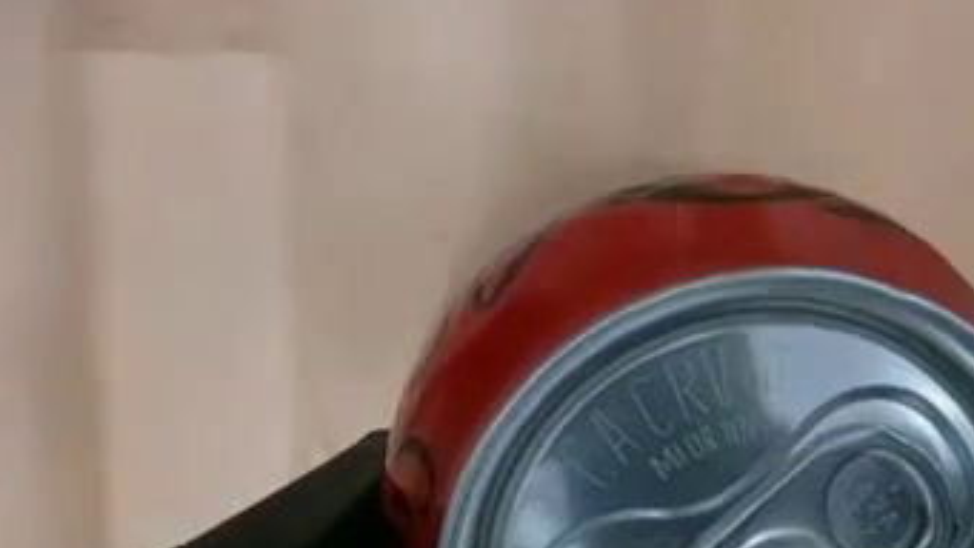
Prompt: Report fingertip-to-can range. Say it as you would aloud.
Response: three centimetres

